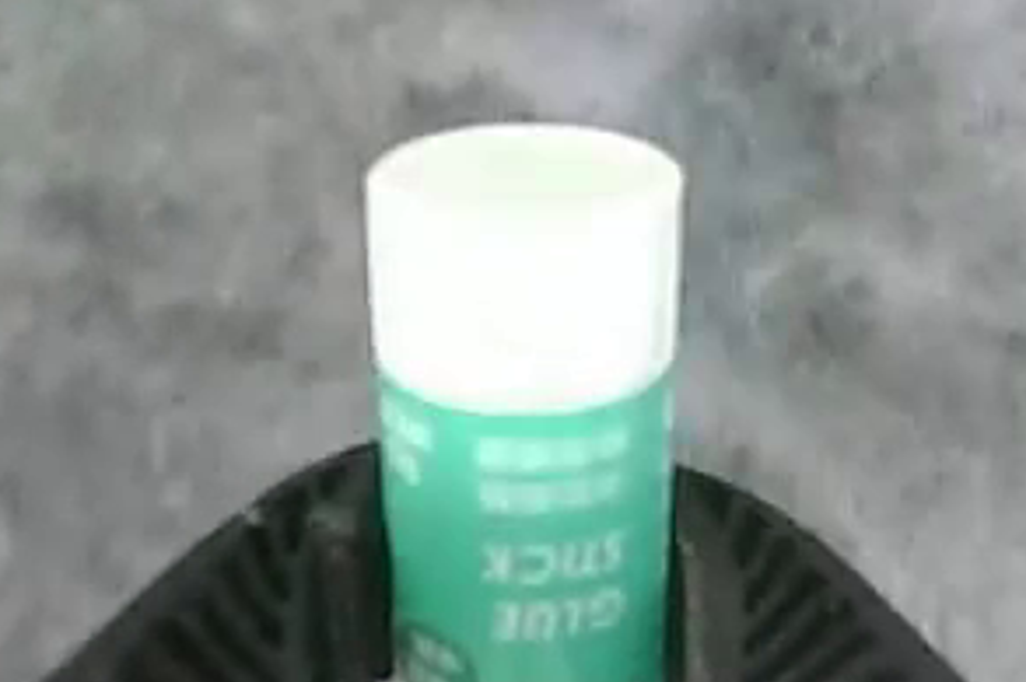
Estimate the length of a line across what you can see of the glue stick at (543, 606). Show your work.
Actual size ≈ 2.0 cm
Opposite edges: (397, 606), (663, 606)
Size in the image = 663 - 397 = 266 px
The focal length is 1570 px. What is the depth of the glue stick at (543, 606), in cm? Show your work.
Depth = focal length * actual size / size in the image = 1570 * 2.0 / 266 = 11.8 cm
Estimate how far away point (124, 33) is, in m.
0.148
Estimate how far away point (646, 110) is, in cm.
15.0
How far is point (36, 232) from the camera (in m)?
0.153
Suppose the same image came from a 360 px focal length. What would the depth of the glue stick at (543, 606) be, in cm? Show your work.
Depth = focal length * actual size / size in the image = 360 * 2.0 / 266 = 2.7 cm
